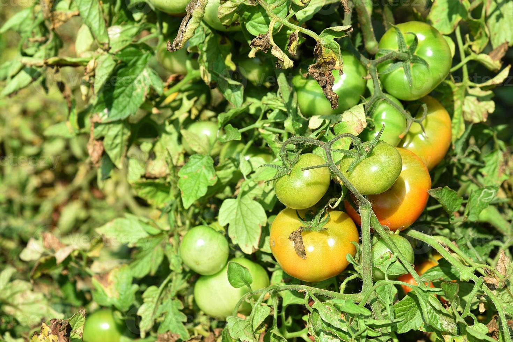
Camera distance of the tomato calyx at [404, 55]?
A) 12.3 in
B) 22.3 in
=> B)
Quick check: width of the green tomato at [419, 71]?
A) 1.4 in
B) 2.8 in
=> B)
For a two-finger grasp, how wide is the tomato calyx at [404, 55]?
A) 2.1 in
B) 3.4 in
=> A)
Give the 3D distance separating the green tomato at [419, 71] and the tomato leaf at [243, 221].
A) 20.4 in
B) 32.7 in
C) 8.0 in
D) 12.8 in
=> C)
What would you say the width of the yellow-orange tomato at [314, 245] is?
A) 1.9 in
B) 2.8 in
=> B)
